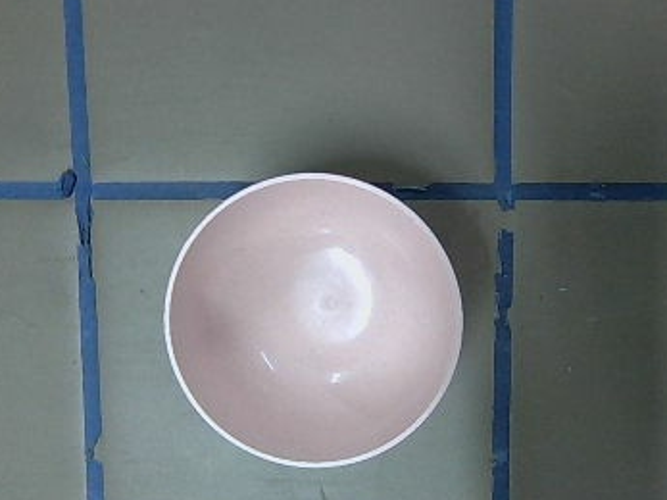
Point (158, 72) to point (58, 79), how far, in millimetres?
56 mm.

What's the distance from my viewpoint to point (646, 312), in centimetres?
49.5 cm.

